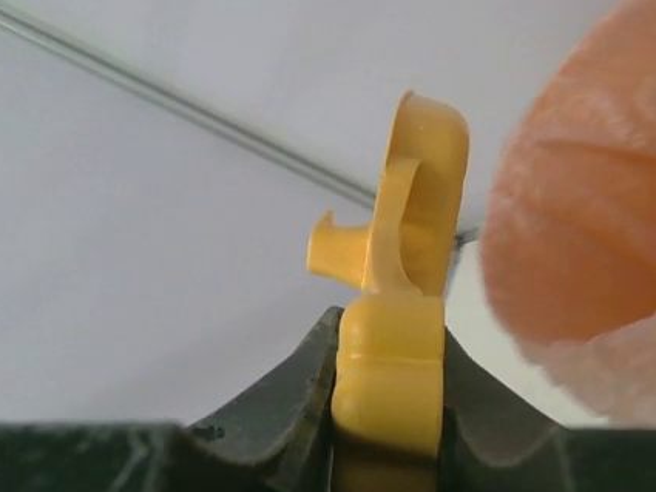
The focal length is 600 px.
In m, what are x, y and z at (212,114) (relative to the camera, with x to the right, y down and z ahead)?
(-0.173, -0.199, 0.932)

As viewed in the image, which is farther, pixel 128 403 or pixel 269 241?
pixel 269 241

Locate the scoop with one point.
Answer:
(409,229)

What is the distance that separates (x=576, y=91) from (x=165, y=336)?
2.216 ft

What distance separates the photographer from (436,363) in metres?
0.10

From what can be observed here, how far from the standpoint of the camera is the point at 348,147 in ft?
2.85

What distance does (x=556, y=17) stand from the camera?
483 millimetres

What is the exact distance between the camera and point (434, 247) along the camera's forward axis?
0.436ft

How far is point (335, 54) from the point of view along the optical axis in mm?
665

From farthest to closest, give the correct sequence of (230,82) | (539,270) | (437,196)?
(230,82) → (539,270) → (437,196)

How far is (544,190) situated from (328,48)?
351 mm

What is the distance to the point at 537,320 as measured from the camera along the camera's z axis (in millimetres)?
344

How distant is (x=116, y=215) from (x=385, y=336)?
2.775 feet

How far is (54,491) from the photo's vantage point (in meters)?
0.03

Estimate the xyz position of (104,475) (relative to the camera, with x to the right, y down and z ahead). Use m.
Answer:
(-0.012, 0.013, 0.034)

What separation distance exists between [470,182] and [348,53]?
272 millimetres

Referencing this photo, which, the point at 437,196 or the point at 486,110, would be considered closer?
the point at 437,196

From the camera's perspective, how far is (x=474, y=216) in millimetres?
924
